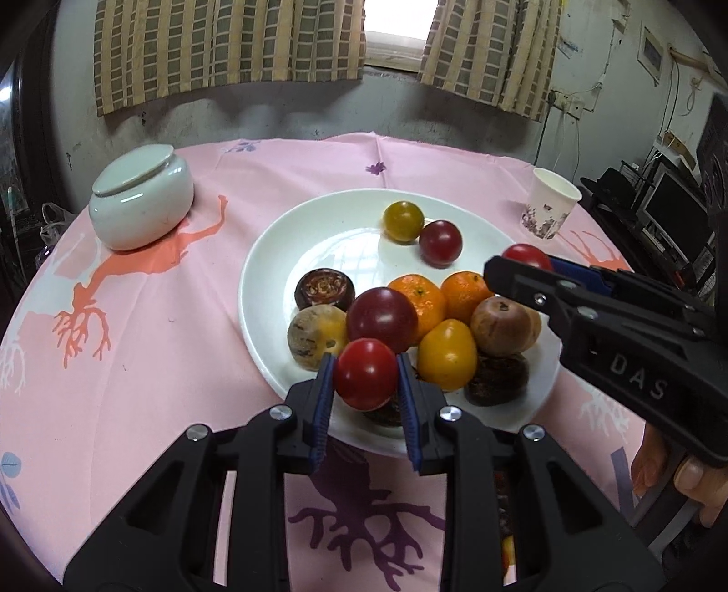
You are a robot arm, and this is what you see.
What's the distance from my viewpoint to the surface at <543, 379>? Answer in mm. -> That's 155 mm.
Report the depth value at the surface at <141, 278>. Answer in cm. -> Around 20.2 cm.
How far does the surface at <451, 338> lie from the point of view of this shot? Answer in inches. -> I'd say 6.0 in.
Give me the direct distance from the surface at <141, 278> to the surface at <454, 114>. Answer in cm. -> They're about 97.8 cm apart.
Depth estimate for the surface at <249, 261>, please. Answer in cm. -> Estimated at 18.9 cm.
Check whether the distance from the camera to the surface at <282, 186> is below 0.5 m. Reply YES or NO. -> YES
